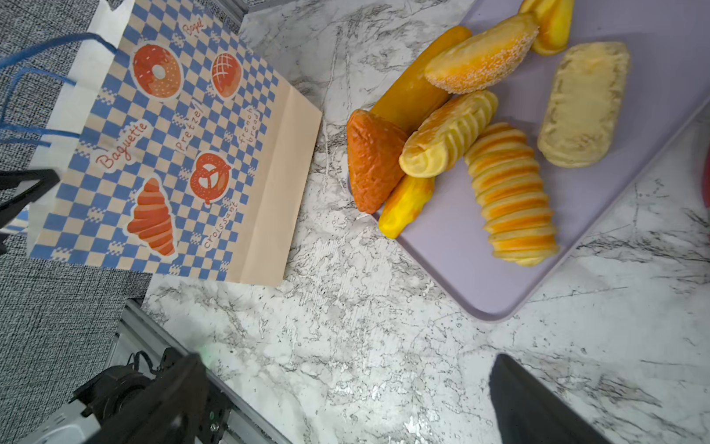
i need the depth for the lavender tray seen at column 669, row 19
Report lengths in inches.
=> 11.6
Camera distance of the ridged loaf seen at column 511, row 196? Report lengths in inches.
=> 11.6
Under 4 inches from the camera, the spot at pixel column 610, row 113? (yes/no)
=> no
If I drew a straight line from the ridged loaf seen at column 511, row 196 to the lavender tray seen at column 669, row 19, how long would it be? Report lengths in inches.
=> 9.2
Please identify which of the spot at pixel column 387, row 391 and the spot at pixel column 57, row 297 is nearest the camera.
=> spot at pixel column 387, row 391
